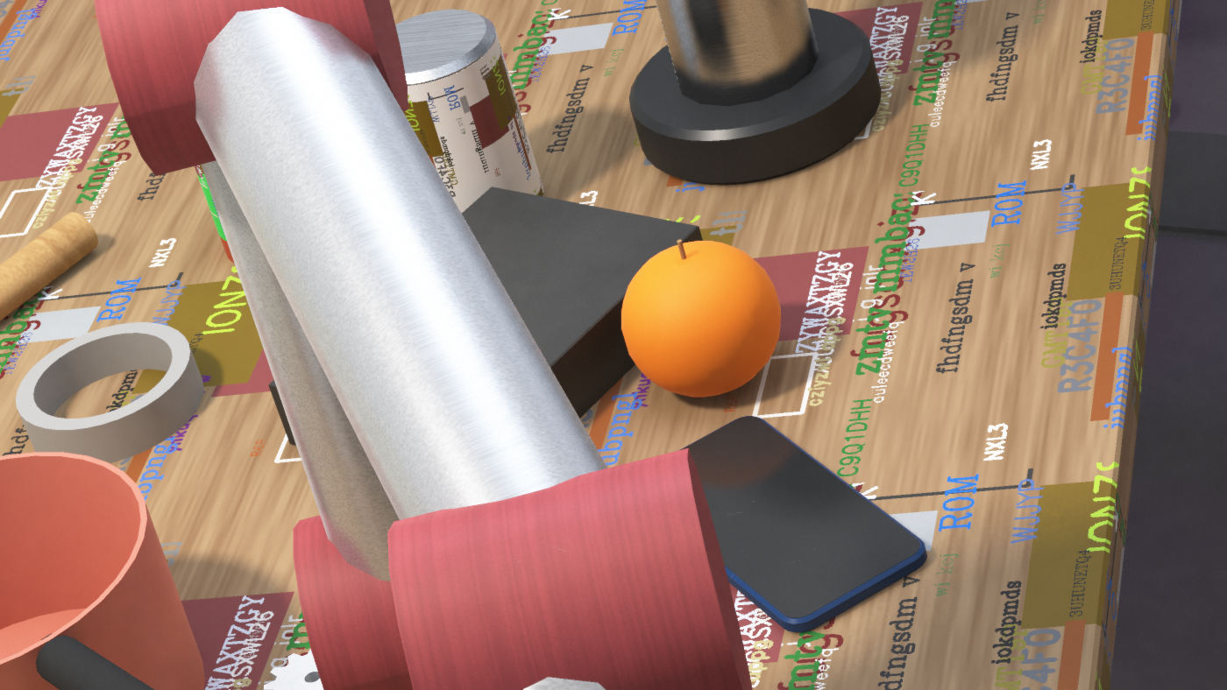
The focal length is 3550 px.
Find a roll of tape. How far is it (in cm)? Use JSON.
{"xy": [99, 363], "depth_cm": 190.3}
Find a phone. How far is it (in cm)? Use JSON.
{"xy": [796, 527], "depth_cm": 163.2}
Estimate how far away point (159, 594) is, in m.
1.610
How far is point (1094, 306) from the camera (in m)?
1.735
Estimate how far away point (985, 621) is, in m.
1.556
